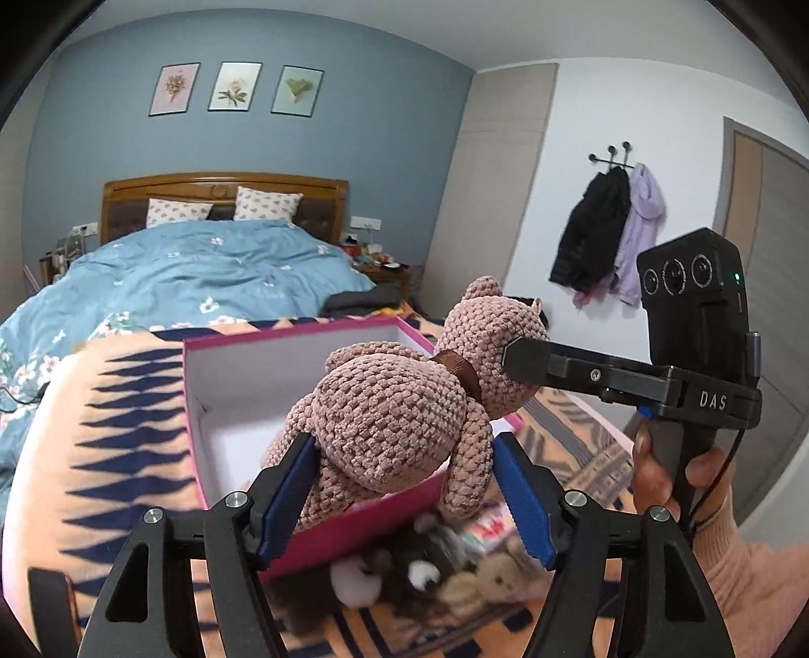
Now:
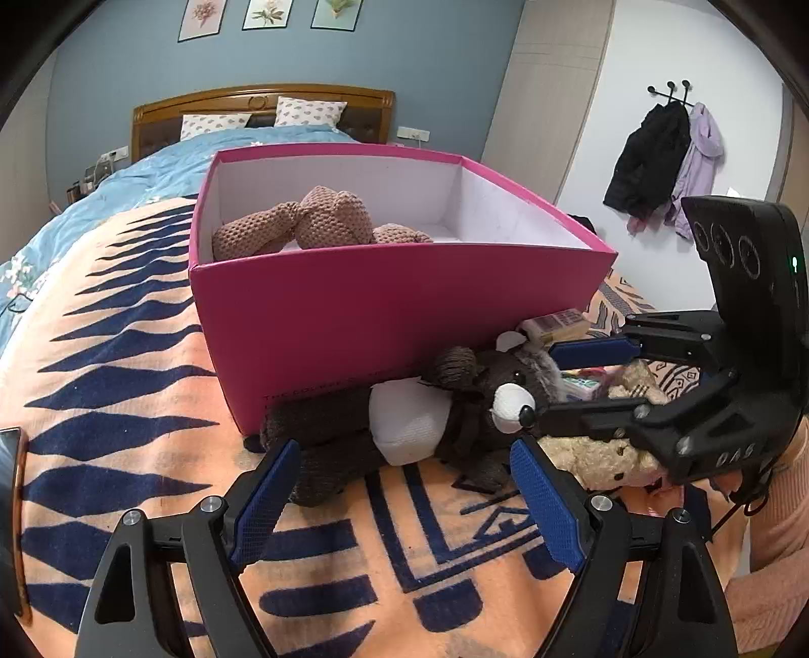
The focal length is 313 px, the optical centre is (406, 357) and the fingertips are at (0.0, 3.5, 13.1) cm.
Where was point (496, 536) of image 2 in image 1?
[424, 643]
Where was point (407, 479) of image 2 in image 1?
[361, 613]
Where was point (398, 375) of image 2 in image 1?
[347, 554]
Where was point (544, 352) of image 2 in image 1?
[449, 528]
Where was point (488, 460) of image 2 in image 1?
[412, 599]
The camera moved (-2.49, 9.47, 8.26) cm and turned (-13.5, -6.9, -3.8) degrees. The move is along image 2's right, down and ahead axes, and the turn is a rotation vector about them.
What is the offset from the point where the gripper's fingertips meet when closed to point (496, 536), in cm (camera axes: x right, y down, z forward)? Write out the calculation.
Match in image 1: (424, 643)
Lens distortion: too large to triangulate
Estimated depth: about 14.5 cm
Right of the camera: about 4.9 cm
Down from the camera: about 9.7 cm
Offset = (right, down, depth) - fingertips = (4.9, 9.7, 14.5) - (0.0, 3.5, 13.1) = (4.9, 6.2, 1.4) cm
Between the fingers? no
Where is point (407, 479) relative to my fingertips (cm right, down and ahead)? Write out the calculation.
Match in image 1: (361, 613)
Lens distortion: too large to triangulate
Estimated depth: about 16.1 cm
Right of the camera: about 0.0 cm
Down from the camera: about 6.6 cm
Offset = (right, down, depth) - fingertips = (0.0, 6.6, 16.1) - (0.0, 3.5, 13.1) = (0.0, 3.1, 3.0) cm
Between the fingers? no
